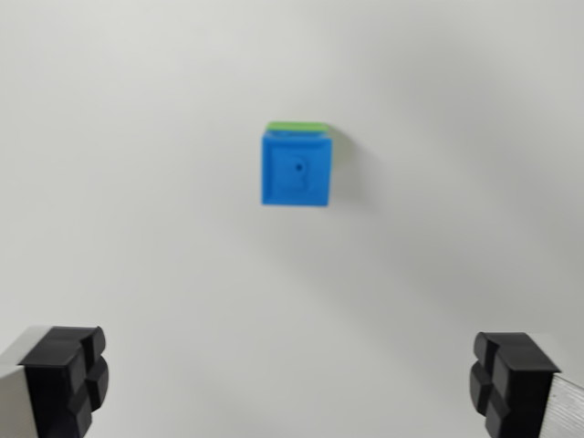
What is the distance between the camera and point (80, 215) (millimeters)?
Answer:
476 millimetres from the camera.
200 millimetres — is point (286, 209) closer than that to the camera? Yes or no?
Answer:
No
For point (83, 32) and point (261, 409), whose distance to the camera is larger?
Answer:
That would be point (261, 409).
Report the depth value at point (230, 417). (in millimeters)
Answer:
Maybe 541 millimetres.
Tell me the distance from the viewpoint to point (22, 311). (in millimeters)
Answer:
The camera is 506 millimetres from point (22, 311).
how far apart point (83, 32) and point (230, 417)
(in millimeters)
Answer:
Close to 434 millimetres.
